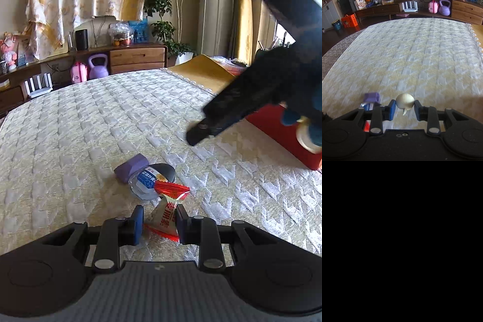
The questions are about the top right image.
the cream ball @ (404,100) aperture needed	0.025 metres
